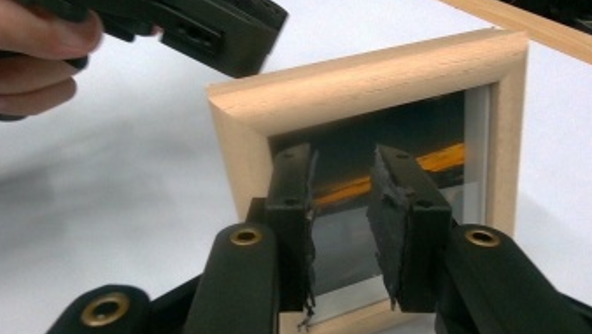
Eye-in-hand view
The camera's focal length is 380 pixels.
[INFO] real distance pixel (111, 11) to pixel (566, 11) (centimeters): 185
[INFO] real distance pixel (563, 201) to pixel (477, 48) (centimeters): 15
[INFO] real distance pixel (382, 4) to pixel (554, 254) (centimeters): 33
[INFO] depth reading for pixel (477, 48) (centimeters): 13
[INFO] pixel (235, 235) distance from viewpoint (centimeters): 7
[INFO] pixel (554, 254) z-depth (centimeters): 21
